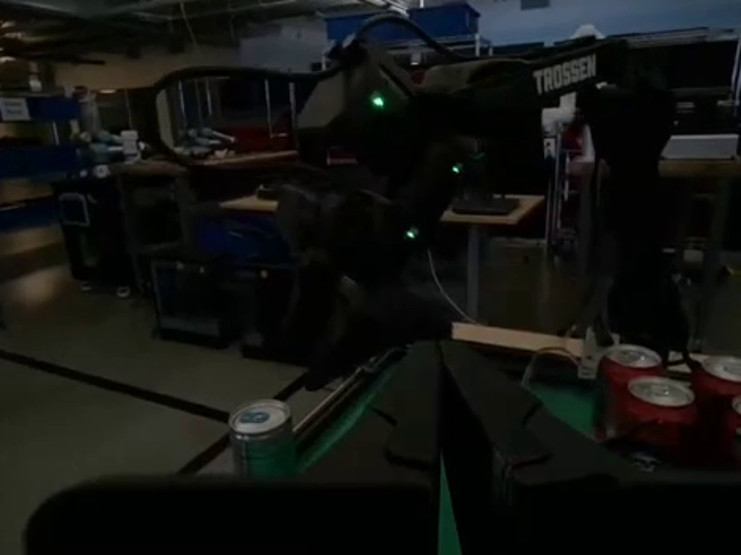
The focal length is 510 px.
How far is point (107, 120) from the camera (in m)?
4.59
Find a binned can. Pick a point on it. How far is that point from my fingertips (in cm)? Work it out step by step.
Where the fingertips would meet: at (431, 365), depth ≈ 11.0 cm
Binned can: at (630, 360), depth ≈ 52.8 cm
Forward = object depth − fingertip depth = 52.8 − 11.0 = 41.8 cm
Right of the fingertips ≈ 24.6 cm
Down from the fingertips ≈ 6.9 cm
Straight-line distance = √(forward² + right² + down²) = √(41.8² + 24.6² + 6.9²) = 49.0 cm
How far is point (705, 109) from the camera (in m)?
2.64
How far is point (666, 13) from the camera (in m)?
3.97
